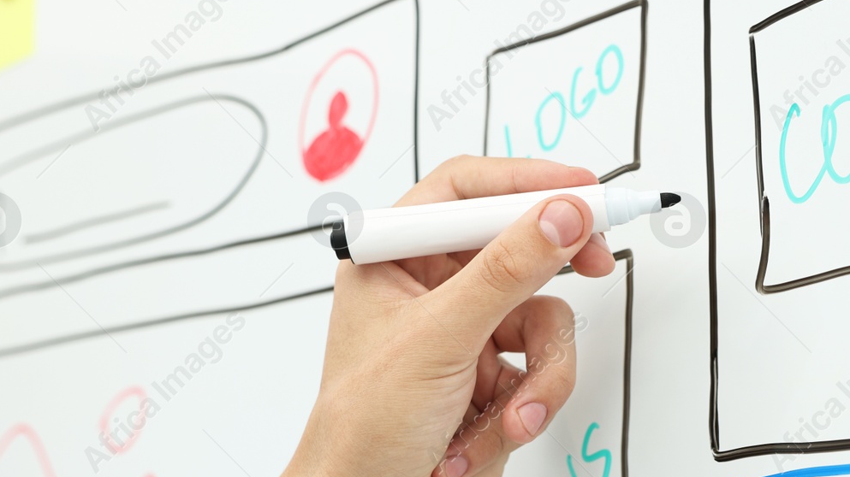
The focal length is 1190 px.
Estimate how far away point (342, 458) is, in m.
0.395
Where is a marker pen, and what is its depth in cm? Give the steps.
Pixel: (472, 220)
Edge pixels: (333, 239), (678, 193)
Size in pixels = √((678 − 333)² + (239 − 193)²) = 348 px
Physical size ≈ 11.2 cm
Depth = focal length × physical size ÷ size in pixels = 1190 × 11.2 ÷ 348 = 38.3 cm
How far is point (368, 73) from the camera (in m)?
0.498
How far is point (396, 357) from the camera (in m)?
0.382
